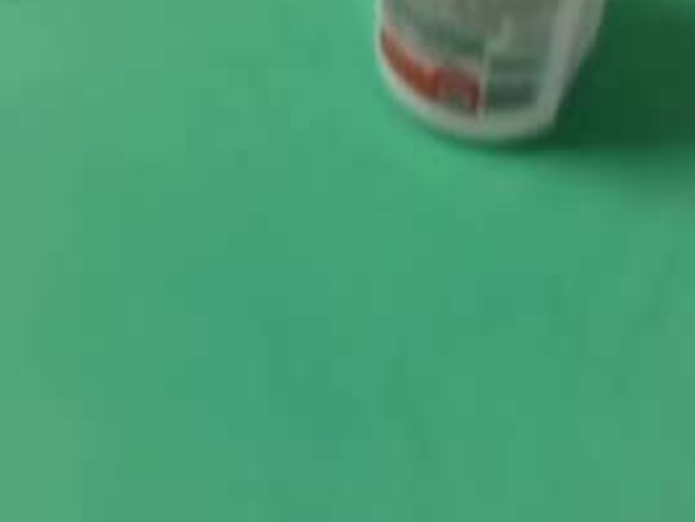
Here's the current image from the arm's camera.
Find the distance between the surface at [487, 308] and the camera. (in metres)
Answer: 0.344 m.
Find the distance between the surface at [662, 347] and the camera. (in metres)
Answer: 0.338 m.
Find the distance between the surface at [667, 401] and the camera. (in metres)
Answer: 0.331 m.
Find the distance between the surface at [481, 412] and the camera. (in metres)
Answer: 0.331 m.
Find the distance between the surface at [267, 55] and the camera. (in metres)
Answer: 0.380 m.
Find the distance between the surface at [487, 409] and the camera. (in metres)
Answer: 0.332 m.
